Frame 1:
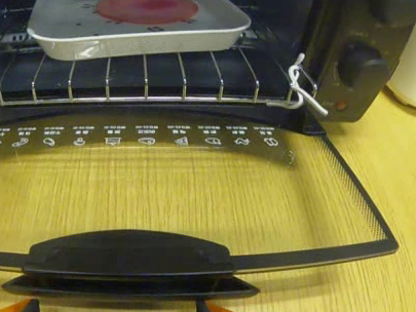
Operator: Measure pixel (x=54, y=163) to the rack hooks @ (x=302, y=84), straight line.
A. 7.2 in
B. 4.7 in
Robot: A
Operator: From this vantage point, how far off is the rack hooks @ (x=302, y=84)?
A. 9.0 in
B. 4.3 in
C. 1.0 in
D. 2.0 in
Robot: A
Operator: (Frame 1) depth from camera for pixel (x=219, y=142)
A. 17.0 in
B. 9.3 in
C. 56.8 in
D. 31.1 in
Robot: B
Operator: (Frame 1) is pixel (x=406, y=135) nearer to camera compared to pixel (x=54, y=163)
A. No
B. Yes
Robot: A
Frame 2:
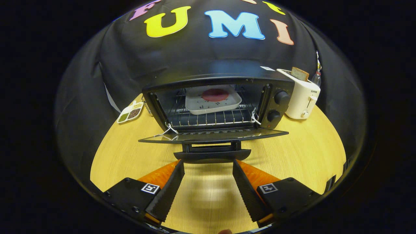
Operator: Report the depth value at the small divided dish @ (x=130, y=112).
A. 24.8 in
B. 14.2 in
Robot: B
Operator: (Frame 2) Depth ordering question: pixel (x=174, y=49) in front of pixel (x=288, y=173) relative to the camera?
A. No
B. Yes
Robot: A
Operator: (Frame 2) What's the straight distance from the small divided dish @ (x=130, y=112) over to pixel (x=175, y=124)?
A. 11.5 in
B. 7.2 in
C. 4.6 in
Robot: A
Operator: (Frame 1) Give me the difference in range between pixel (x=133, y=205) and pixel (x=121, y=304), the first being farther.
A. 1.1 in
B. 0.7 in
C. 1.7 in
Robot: C
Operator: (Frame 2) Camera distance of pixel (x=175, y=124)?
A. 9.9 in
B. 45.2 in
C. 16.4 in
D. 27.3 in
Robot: A
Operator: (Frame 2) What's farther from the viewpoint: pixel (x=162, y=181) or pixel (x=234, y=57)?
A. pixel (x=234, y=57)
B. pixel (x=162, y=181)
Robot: A
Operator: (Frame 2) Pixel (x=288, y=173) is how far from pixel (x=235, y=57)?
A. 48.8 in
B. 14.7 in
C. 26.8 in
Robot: C
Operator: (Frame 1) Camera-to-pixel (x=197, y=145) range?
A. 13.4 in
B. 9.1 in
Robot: B
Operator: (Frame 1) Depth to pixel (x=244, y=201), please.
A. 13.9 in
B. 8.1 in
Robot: B
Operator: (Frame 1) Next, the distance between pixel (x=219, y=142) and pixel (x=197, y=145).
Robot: 0.6 in
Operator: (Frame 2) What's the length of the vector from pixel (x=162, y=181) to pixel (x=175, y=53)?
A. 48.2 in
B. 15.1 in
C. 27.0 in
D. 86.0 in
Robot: C
